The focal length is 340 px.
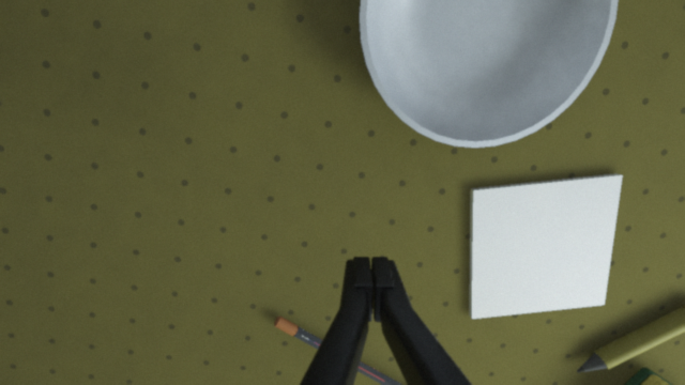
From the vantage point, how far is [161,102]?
181 mm

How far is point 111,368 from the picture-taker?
0.23 metres

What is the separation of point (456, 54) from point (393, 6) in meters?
0.04

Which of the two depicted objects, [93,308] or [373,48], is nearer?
[373,48]

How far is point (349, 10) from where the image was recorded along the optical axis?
0.563 ft

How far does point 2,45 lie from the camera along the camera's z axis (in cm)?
17.0

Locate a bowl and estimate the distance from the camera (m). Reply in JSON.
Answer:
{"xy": [483, 62], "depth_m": 0.177}

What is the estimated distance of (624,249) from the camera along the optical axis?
21.6 cm

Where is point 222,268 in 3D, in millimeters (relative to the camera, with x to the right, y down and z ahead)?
(-73, 47, 209)

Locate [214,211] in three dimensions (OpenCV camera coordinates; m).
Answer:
(-0.074, 0.011, 0.199)

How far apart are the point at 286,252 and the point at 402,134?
0.322ft

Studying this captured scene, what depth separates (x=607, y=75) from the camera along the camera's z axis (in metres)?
0.19

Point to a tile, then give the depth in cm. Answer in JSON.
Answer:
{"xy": [542, 245], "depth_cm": 20.8}

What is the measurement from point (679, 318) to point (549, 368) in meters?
0.09

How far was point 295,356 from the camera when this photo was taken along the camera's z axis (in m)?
0.23

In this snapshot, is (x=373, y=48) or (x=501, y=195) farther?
(x=501, y=195)

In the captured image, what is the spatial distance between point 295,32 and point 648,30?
184mm

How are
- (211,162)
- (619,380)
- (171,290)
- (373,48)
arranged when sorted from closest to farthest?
(373,48) < (211,162) < (171,290) < (619,380)

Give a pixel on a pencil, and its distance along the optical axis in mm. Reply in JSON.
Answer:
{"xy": [315, 343], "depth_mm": 219}

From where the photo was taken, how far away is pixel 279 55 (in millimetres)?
176

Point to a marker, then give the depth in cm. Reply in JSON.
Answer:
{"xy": [637, 341], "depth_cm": 22.5}
